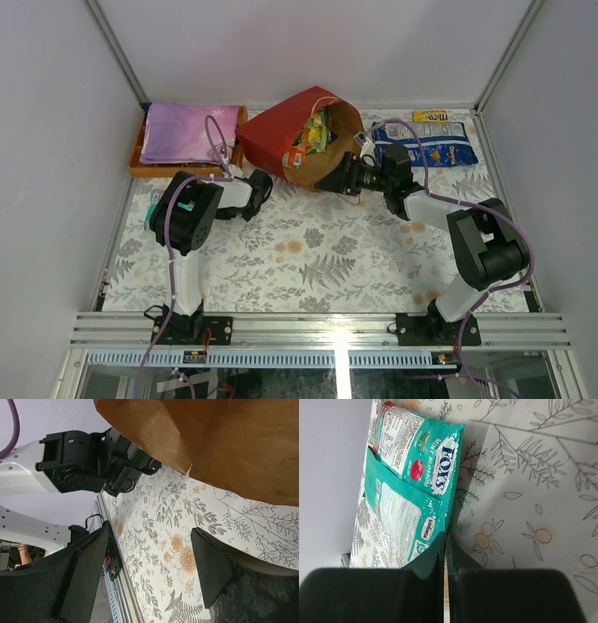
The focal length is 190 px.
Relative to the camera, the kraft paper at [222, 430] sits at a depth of 24 centimetres.
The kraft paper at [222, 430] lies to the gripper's right.
